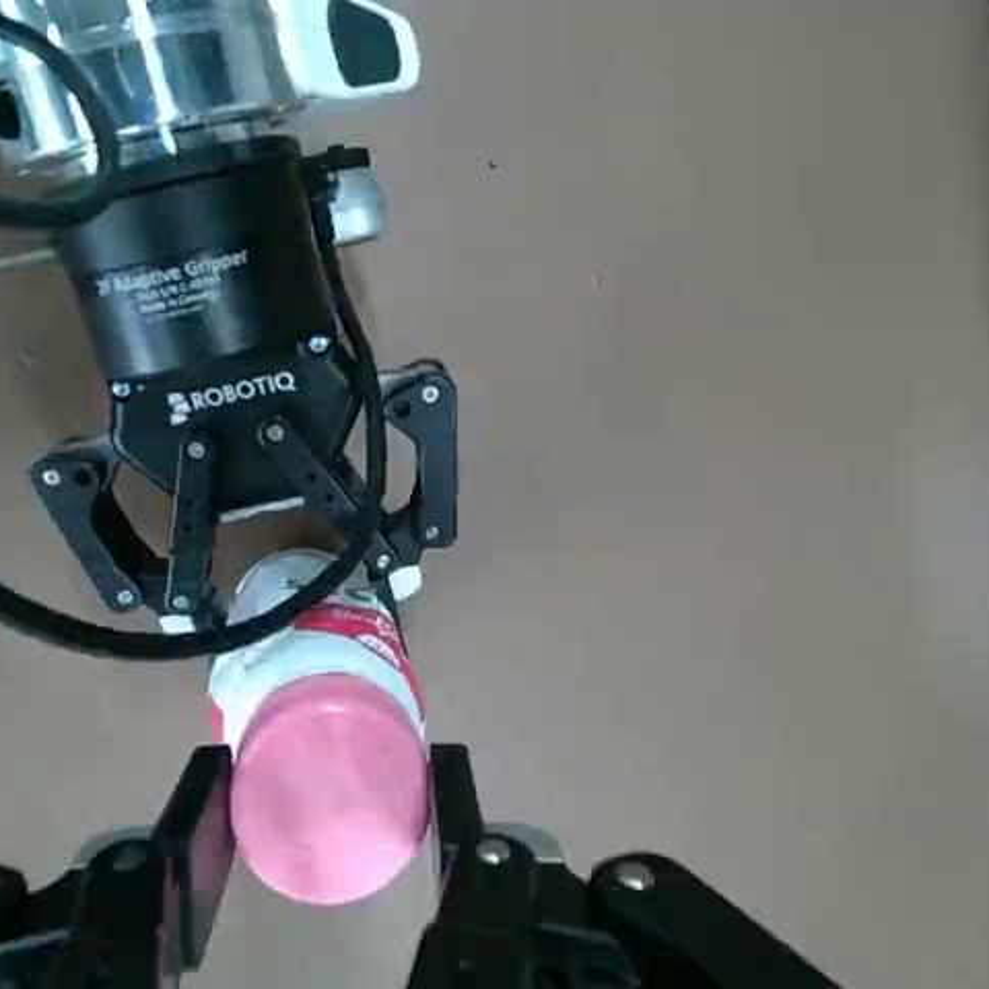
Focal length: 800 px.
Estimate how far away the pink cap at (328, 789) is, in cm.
15.5
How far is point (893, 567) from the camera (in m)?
0.41
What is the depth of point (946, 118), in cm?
41.5
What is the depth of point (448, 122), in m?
0.37
